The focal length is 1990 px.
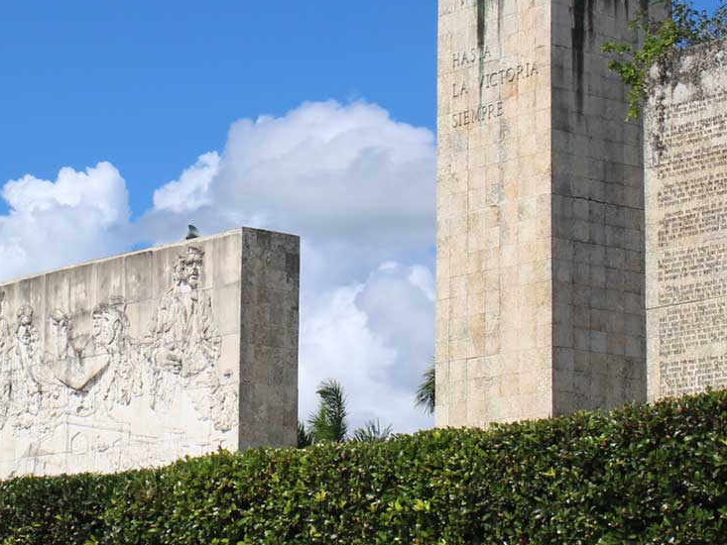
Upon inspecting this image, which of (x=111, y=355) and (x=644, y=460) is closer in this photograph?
(x=644, y=460)

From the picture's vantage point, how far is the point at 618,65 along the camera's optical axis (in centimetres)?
1542

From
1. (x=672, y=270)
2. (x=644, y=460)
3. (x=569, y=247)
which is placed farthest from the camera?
(x=569, y=247)

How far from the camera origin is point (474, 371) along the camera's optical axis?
54.9 feet

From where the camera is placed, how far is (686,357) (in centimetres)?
1380

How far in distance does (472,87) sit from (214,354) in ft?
10.7

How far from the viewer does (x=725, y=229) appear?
13734 mm

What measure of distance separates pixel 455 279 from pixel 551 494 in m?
5.02

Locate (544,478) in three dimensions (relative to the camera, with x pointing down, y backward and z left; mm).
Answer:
(1248, -12305, -1090)

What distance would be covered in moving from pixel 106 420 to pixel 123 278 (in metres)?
1.36

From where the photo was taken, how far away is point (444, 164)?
1739 centimetres

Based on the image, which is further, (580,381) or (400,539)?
(580,381)

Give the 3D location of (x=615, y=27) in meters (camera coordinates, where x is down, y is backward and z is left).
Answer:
(-2.10, -17.14, -2.14)

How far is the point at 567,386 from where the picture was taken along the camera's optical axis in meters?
16.2

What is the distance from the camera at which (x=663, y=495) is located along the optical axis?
11687 millimetres

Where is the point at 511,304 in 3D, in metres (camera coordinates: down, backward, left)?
(0.26, -16.59, -1.21)

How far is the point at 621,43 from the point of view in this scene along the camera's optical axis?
1704 cm

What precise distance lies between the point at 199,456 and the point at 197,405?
7.37 feet

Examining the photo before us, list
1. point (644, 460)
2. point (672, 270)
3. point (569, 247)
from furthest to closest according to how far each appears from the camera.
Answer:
point (569, 247)
point (672, 270)
point (644, 460)

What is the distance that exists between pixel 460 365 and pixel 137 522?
130 inches

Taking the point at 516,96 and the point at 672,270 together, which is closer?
the point at 672,270

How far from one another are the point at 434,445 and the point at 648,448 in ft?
5.79

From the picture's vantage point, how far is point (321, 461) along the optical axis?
1388cm
